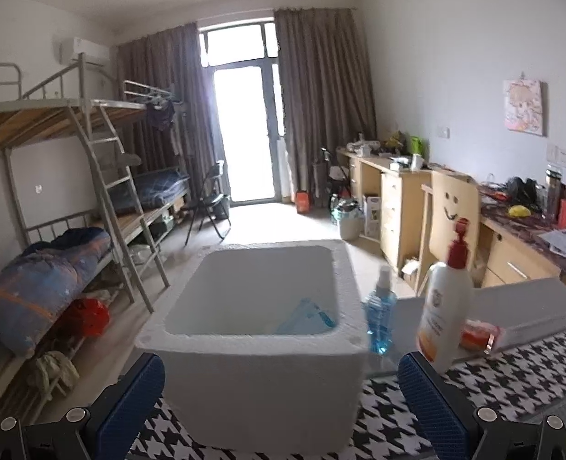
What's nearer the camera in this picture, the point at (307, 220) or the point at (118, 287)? That would be the point at (118, 287).
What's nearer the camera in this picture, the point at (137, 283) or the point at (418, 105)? That would be the point at (137, 283).
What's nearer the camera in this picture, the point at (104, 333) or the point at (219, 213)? That would be the point at (104, 333).
